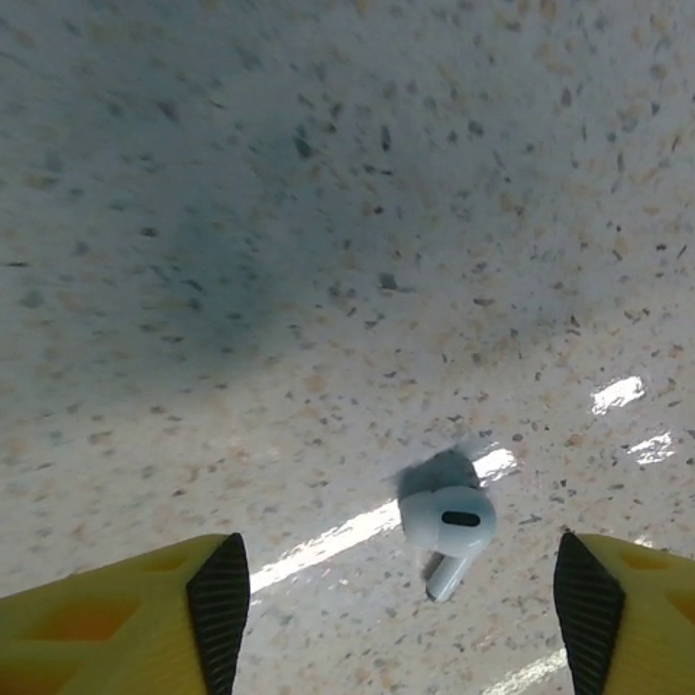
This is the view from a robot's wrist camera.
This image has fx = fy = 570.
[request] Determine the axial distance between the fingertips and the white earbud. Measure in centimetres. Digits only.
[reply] 2.5
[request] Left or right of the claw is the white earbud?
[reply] right
